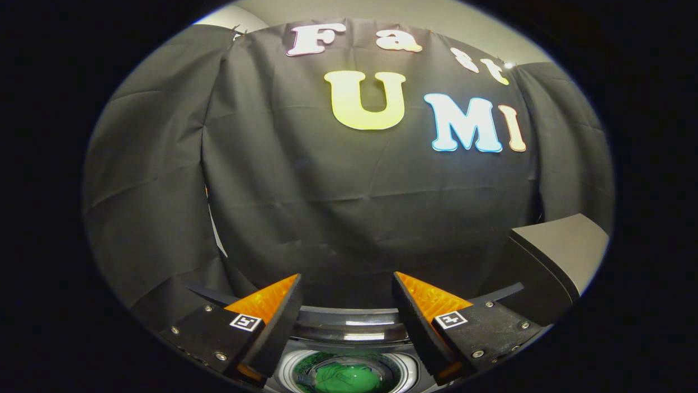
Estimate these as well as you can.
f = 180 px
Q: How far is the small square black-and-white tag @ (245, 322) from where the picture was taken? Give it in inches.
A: 2.3
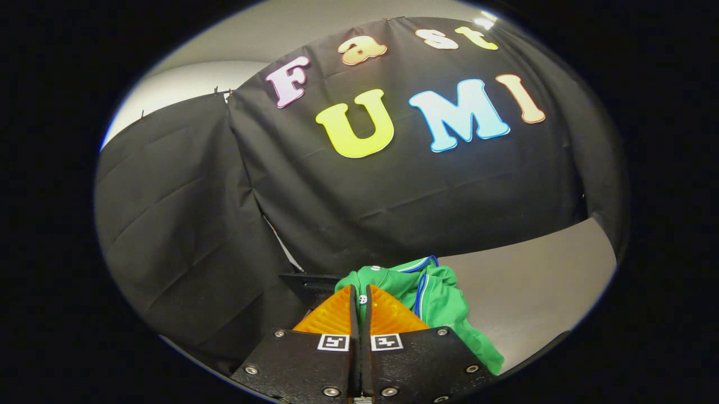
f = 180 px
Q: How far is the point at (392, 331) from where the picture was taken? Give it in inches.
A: 3.0
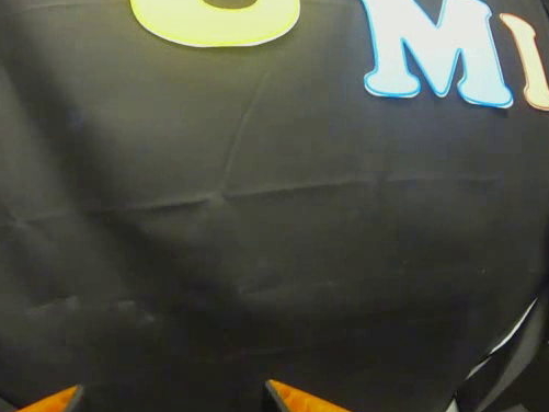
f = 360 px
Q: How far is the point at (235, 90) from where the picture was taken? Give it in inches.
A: 21.3
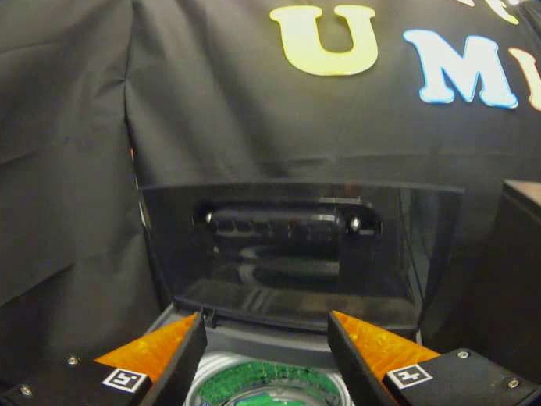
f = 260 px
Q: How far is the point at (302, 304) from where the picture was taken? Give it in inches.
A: 11.3
